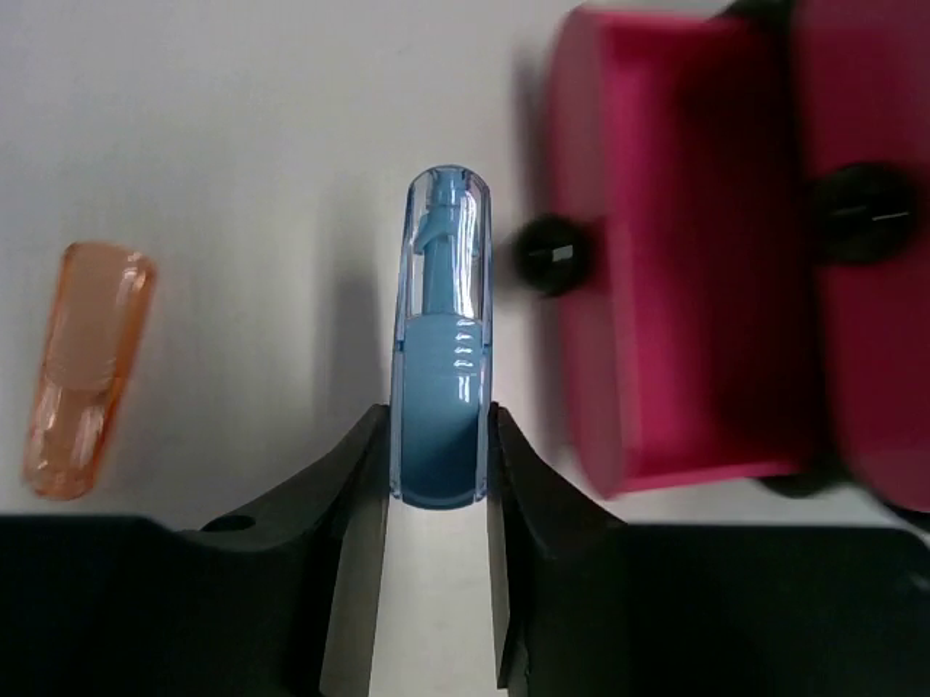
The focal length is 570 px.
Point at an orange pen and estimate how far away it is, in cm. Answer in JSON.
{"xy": [105, 279], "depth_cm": 18.4}
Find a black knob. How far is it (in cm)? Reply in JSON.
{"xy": [866, 214], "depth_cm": 16.0}
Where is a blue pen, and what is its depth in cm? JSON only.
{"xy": [441, 371], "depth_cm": 13.7}
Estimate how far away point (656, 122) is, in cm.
24.1
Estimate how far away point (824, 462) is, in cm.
20.8
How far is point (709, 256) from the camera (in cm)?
24.4
